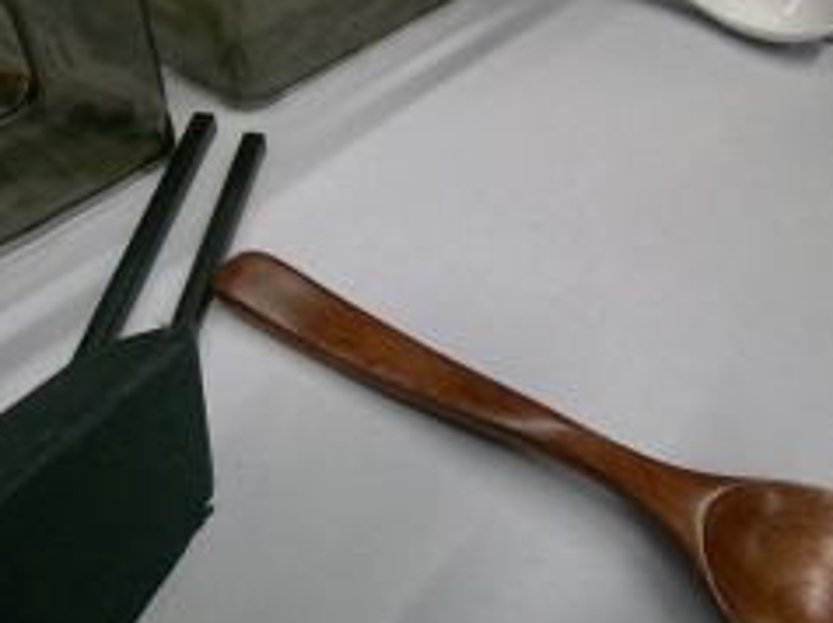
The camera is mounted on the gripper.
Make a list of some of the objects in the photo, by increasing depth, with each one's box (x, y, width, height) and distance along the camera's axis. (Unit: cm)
1. black chopstick: [172, 133, 94, 193]; 20.5 cm
2. black chopstick: [74, 112, 143, 245]; 21.2 cm

